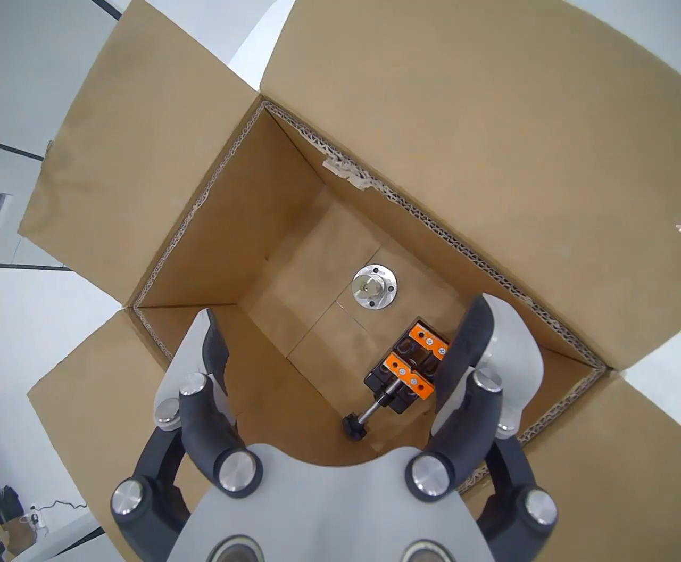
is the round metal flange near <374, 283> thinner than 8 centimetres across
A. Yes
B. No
A

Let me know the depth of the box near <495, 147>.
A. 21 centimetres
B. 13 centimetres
B

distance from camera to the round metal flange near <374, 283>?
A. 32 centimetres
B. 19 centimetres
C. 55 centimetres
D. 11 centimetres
A

